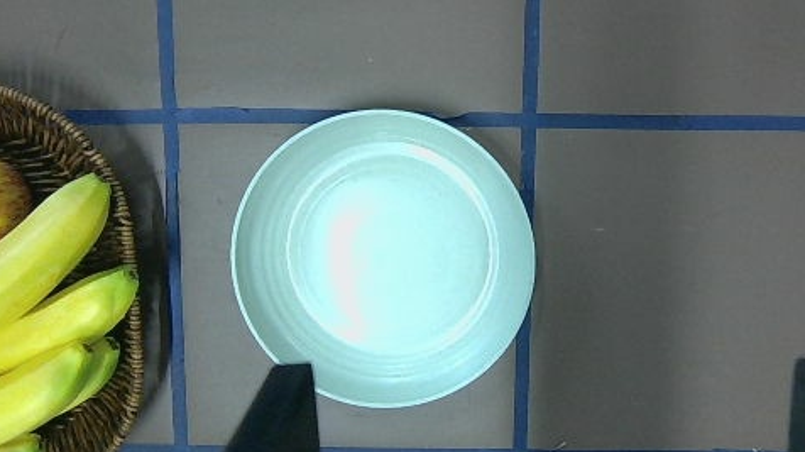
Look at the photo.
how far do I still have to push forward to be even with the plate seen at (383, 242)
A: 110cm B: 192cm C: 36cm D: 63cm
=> C
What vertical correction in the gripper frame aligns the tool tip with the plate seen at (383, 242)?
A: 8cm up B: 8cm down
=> B
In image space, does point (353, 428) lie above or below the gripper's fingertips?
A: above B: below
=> B
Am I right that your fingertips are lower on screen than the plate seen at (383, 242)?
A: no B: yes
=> B
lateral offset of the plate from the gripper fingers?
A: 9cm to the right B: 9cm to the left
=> B
